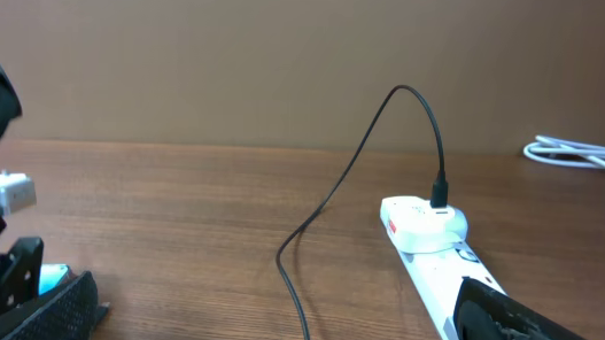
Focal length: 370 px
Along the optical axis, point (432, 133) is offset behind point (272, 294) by 0.284 m.
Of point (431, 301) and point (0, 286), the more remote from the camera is point (431, 301).
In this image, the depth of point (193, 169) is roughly 0.562 m.
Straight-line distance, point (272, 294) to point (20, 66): 0.616 m.
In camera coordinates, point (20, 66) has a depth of 0.611 m.
